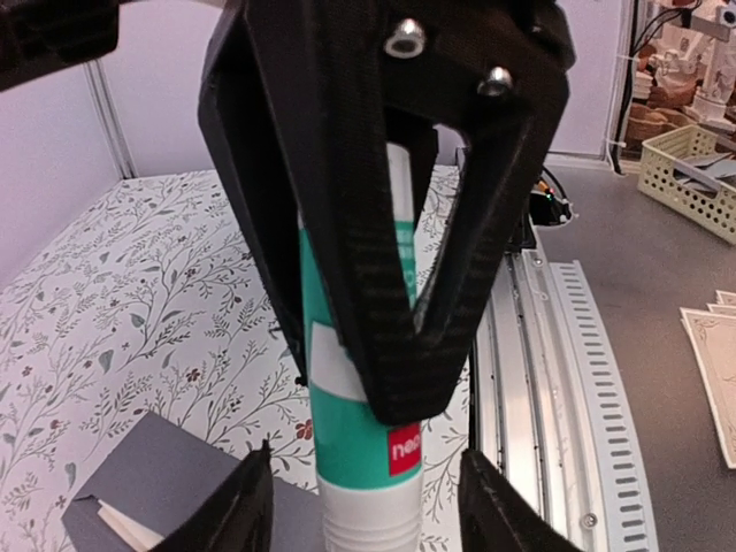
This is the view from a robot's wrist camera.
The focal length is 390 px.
real distance pixel (x=259, y=454) to pixel (x=355, y=443): 1.4 inches
direct distance pixel (x=423, y=377)–pixel (x=254, y=477): 1.9 inches
Euclidean pixel (x=544, y=137)–pixel (x=488, y=196): 0.7 inches
pixel (x=317, y=395) observed depth: 2.8 inches
pixel (x=355, y=443) depth (from camera): 2.6 inches
pixel (x=544, y=137) range from camera: 2.8 inches
pixel (x=488, y=196) depth estimate: 2.7 inches
estimated depth of pixel (x=423, y=377): 2.5 inches
